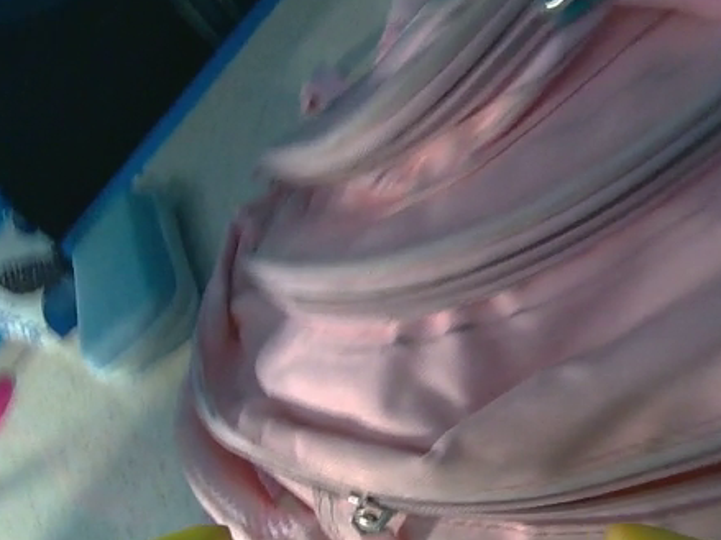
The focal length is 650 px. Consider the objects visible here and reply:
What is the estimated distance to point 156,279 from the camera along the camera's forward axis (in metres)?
0.400

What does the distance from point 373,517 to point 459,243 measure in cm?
7.9

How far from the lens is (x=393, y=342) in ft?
0.525

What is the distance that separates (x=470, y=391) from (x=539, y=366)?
17 mm

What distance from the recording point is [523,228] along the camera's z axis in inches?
5.29

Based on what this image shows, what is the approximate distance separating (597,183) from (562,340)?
3.5cm

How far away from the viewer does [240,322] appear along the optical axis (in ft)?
0.898

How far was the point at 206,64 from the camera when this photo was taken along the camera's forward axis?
0.683 meters

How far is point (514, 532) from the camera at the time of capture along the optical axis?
0.519 ft

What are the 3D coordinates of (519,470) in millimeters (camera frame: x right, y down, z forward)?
(34, 43, 134)

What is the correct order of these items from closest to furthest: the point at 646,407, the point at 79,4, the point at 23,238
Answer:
1. the point at 646,407
2. the point at 23,238
3. the point at 79,4

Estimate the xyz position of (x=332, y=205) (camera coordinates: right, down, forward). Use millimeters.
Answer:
(-8, -19, 198)

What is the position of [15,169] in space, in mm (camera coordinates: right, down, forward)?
(-317, -91, 622)

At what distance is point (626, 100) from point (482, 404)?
2.83 inches

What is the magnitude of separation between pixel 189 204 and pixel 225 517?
326mm

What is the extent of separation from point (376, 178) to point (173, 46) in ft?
1.900

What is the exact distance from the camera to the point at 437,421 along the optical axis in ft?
0.481

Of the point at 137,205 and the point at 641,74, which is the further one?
the point at 137,205

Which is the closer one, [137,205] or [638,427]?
[638,427]

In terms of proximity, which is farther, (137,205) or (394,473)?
(137,205)

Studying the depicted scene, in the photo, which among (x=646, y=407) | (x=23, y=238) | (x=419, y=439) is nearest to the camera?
(x=646, y=407)

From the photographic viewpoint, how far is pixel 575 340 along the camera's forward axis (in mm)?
137

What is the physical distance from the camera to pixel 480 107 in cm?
14.5
